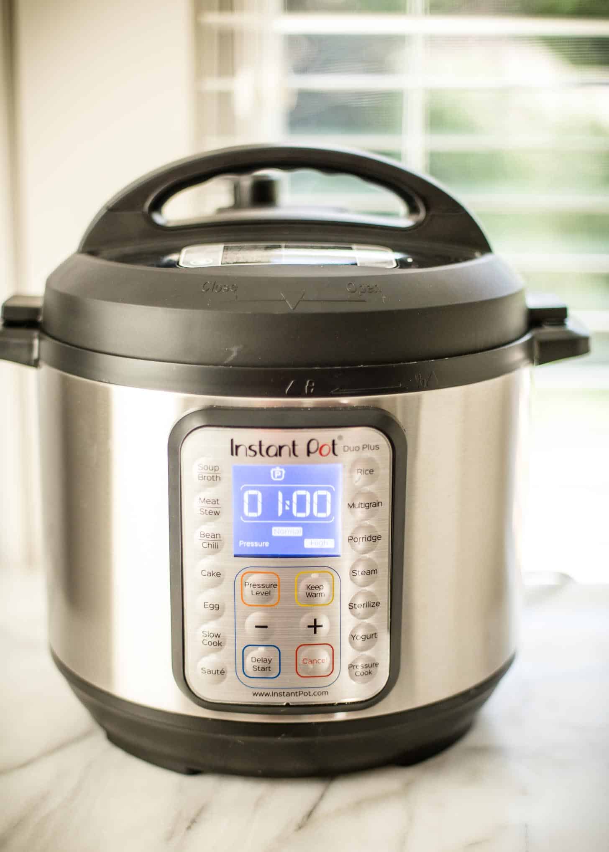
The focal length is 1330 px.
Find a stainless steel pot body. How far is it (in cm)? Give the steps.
Location: (135, 535)
Endpoints: (46, 535), (520, 535)
Size in pixels = 520 - 46 = 474 px
Real size ~ 25.5 cm
Distance from the camera = focal length * real size / size in pixels = 1330 * 25.5 / 474 = 71.6 cm
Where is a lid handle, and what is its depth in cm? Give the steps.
Location: (250, 159)
Endpoints: (117, 196), (475, 220)
Size in pixels = sqrt((475 - 117)**2 + (220 - 196)**2) = 359 px
Real size ~ 21.2 cm
Distance from the camera = focal length * real size / size in pixels = 1330 * 21.2 / 359 = 78.5 cm
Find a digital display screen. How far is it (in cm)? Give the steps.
Location: (287, 509)
Endpoints: (233, 511), (339, 508)
Size in pixels = sqrt((339 - 233)**2 + (511 - 508)**2) = 106 px
Real size ~ 5.4 cm
Distance from the camera = focal length * real size / size in pixels = 1330 * 5.4 / 106 = 67.8 cm
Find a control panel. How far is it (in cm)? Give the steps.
Location: (285, 563)
Endpoints: (282, 704), (285, 428)
Size in pixels = sqrt((285 - 282)**2 + (704 - 428)**2) = 276 px
Real size ~ 14.2 cm
Distance from the camera = focal length * real size / size in pixels = 1330 * 14.2 / 276 = 68.4 cm
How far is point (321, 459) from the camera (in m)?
0.67
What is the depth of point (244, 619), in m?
0.69
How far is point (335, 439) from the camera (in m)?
0.67
